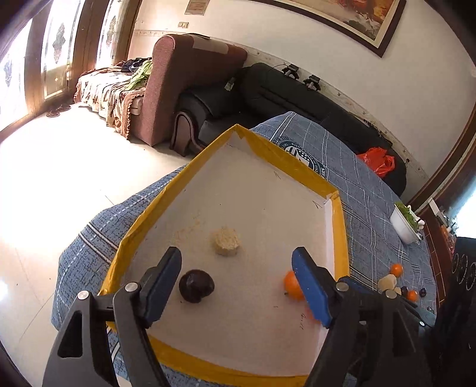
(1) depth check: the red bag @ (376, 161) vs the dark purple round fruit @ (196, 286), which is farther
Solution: the red bag
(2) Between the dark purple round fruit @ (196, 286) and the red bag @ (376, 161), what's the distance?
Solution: 131.3 centimeters
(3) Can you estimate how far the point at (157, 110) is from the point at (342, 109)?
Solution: 151.9 centimeters
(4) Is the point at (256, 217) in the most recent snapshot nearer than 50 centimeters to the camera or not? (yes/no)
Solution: yes
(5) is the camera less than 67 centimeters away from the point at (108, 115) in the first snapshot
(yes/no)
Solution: no
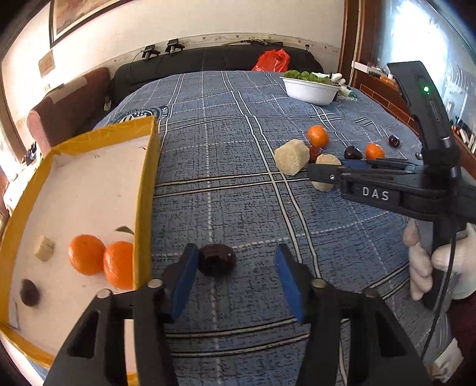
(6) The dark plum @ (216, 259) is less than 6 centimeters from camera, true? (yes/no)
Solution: no
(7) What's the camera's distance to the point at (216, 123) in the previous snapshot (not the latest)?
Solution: 115.2 centimeters
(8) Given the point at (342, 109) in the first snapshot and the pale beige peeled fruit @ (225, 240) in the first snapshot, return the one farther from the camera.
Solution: the point at (342, 109) in the first snapshot
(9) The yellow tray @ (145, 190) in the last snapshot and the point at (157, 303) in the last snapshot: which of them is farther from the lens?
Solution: the yellow tray @ (145, 190) in the last snapshot
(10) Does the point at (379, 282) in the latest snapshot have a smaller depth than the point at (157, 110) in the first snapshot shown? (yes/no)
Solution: yes
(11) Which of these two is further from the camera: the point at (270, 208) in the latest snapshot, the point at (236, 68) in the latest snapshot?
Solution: the point at (236, 68) in the latest snapshot
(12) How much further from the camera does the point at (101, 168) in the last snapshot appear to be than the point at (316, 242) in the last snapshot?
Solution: 6.4 centimeters
